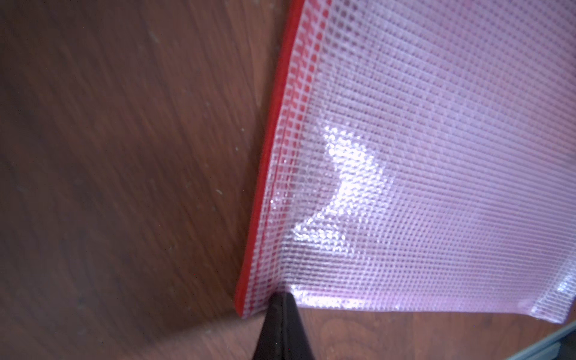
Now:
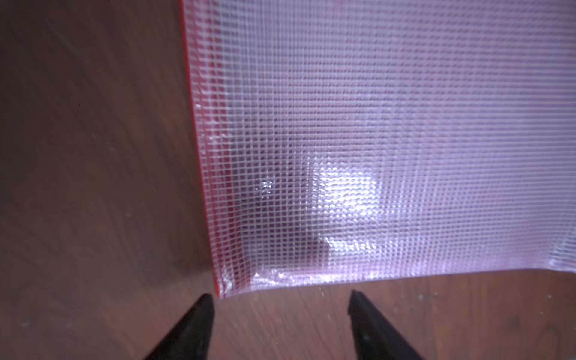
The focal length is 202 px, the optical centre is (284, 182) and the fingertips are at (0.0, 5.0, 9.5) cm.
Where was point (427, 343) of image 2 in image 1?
[406, 351]
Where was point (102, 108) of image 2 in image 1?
out of view
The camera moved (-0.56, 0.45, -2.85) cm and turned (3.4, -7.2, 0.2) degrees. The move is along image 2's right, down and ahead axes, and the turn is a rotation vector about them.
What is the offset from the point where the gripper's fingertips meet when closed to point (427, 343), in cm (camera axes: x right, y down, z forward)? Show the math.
Match in image 1: (406, 351)
Lens distortion: small
Without the rotation = (406, 351) rotated by (-3.4, 7.2, -0.2) degrees = (453, 390)
Shift in y = 390 − 343 = 47 px
Pixels from centre = 390 − 182 = 208 px
Depth = (focal length × move down − pixels from centre × move ahead) / shift = (202 × 0.45 − 208 × (-2.85)) / 47 = (90.9 − (-592.8)) / 47 = 683.7 / 47 = 14.5 cm
Right of the camera ≈ 10.3 cm
Down from the camera ≈ 10.8 cm
Offset = (right, down, depth) − fingertips = (10.3, 10.8, 14.5) − (0.0, 5.0, 9.5) = (10.3, 5.8, 5.0) cm
If I closed now, would that point be between the fingertips? no
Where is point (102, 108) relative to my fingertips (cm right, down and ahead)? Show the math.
Match in image 1: out of view, so can't triangulate
Estimated depth ≈ 8.8 cm
Right of the camera = (x − centre x) × depth / focal length = (102 − 284) × 8.8 / 202 = -7.9 cm
Down from the camera = (y − centre y) × depth / focal length = (108 − 182) × 8.8 / 202 = -3.2 cm
Offset = (right, down, depth) − fingertips = (-7.9, -3.2, 8.8) − (0.0, 5.0, 9.5) = (-7.9, -8.2, -0.7) cm
If I closed now, would that point be between the fingertips? no
